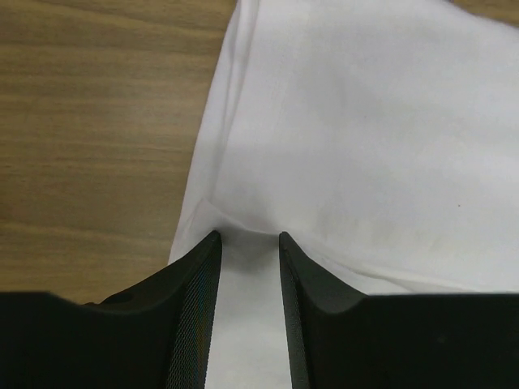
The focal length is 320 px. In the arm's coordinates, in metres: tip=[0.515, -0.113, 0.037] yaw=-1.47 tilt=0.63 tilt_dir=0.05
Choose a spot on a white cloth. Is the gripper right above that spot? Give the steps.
White cloth: pixel (359, 131)
Going straight down, the gripper lands at: (248, 229)
Error right in the image ≈ 0.054 m
Error up in the image ≈ 0.049 m
Image right, in the arm's axes = (cos(yaw), sin(yaw)) = (cos(-1.47), sin(-1.47)) = (0.101, -0.995)
Image up, in the arm's axes = (-sin(yaw), cos(yaw)) = (0.995, 0.101)
Move = error right × image right + error up × image up = 0.054 × (0.101, -0.995) + 0.049 × (0.995, 0.101) = (0.054, -0.049) m
Goal = tip + move = (0.515, -0.113) + (0.054, -0.049) = (0.569, -0.162) m
Distance to move = √(0.054² + (-0.049)²) = 0.073 m
Lined up (within 0.02 m)? 0.073 ≥ 0.02, so no
